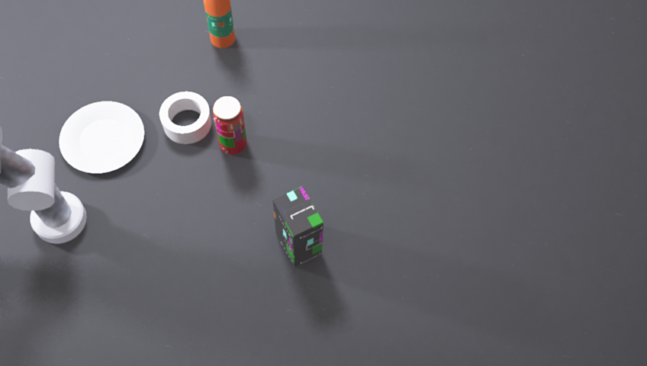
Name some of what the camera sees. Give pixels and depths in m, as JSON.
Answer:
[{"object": "box", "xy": [298, 226], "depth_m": 1.367}, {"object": "plate", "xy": [101, 136], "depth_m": 1.631}]

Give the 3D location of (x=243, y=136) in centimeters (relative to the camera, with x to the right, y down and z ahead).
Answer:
(-17.6, -10.1, 157.7)

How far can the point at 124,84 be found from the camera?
1.703 m

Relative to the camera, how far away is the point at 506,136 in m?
1.659

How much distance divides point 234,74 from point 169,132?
22.9 centimetres

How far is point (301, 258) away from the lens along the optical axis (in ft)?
4.857

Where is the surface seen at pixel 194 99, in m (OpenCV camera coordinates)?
(-0.291, -0.189, 1.630)

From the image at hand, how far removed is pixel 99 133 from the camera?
1.634 metres

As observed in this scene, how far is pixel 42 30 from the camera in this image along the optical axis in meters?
1.770

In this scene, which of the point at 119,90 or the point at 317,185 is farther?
the point at 119,90

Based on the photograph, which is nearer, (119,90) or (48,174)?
(48,174)

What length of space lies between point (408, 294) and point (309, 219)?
27.8cm

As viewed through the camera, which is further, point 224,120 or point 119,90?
point 119,90

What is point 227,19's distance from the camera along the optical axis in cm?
167.9

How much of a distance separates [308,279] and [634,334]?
0.666m

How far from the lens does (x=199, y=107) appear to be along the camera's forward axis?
163.8cm

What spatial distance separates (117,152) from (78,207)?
162 mm

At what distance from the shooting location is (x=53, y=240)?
4.904 ft
